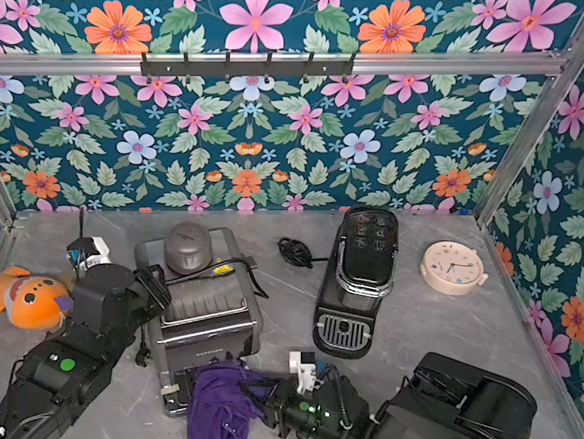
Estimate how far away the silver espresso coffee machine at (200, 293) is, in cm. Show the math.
True size ≈ 21.0 cm
Endpoints: (192, 223), (207, 363)
Size in the image = sqrt((207 - 192)^2 + (363 - 223)^2) = 141 px
Focal length ≈ 500 px
Depth = focal length * true size / size in the image = 500 * 21.0 / 141 = 74.5 cm
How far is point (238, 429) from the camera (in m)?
0.846
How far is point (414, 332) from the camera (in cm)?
102.9
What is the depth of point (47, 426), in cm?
49.5
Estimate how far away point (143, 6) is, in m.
0.880
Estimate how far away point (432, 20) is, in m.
0.899
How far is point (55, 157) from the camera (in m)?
1.141
